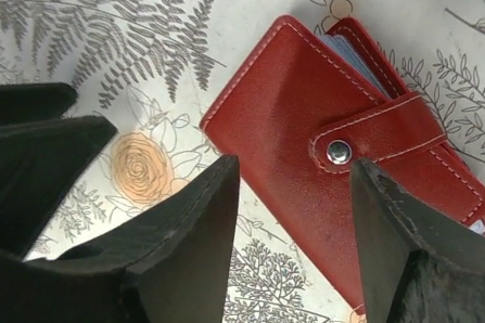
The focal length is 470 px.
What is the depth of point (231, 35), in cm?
20.8
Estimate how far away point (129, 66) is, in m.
0.233
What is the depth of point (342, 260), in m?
0.192
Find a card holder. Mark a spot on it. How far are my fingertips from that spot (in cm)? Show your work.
Where the fingertips would meet: pixel (293, 168), depth ≈ 14.9 cm
Card holder: pixel (316, 107), depth ≈ 17.9 cm
Forward = object depth - fingertip depth = 17.9 - 14.9 = 3.0 cm
Right of the fingertips ≈ 0.8 cm
Down from the fingertips ≈ -1.9 cm
Total distance = √(forward² + right² + down²) = √(3.0² + 0.8² + (-1.9)²) = 3.6 cm
